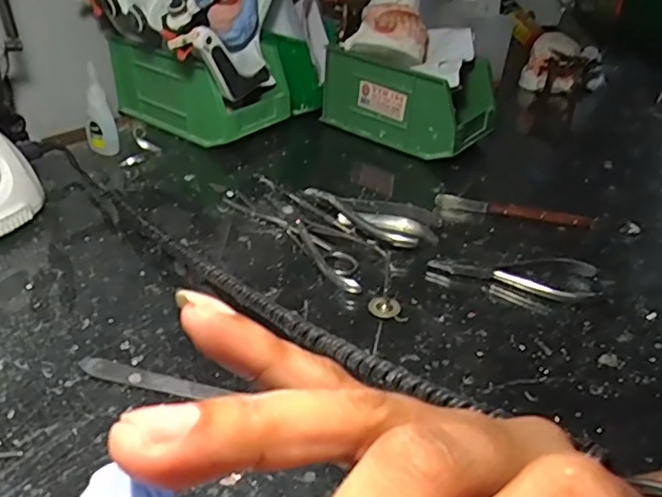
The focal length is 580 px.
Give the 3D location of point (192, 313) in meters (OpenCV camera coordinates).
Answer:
(-0.033, 0.015, 0.137)

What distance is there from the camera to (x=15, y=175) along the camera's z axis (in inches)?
17.32

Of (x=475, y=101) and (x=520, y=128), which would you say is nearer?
(x=475, y=101)

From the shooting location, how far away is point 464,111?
2.176 feet

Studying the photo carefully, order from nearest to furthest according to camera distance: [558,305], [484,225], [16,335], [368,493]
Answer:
1. [368,493]
2. [16,335]
3. [558,305]
4. [484,225]

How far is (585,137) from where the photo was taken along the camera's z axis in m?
0.787

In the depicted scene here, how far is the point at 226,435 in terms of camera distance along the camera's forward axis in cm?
10.5

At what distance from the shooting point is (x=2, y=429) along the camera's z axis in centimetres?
30.5

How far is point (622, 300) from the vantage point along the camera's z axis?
1.403 ft

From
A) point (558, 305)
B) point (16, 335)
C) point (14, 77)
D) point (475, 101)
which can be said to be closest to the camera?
point (16, 335)

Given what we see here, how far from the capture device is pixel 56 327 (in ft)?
1.212

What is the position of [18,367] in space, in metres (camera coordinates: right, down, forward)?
(-0.182, 0.069, 0.340)

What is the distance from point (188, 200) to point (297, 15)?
0.300 metres

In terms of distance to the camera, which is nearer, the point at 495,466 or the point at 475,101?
the point at 495,466

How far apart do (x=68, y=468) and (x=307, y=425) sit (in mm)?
225

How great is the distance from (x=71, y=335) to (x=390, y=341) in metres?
0.202

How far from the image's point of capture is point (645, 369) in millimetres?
371

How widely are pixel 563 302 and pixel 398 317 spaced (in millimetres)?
124

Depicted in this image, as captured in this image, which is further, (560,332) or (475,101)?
(475,101)

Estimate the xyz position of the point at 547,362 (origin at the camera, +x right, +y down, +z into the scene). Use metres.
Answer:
(0.138, 0.073, 0.372)

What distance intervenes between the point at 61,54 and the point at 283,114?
228 mm

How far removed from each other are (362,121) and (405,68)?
8.0 centimetres

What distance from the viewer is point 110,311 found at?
1.265 ft
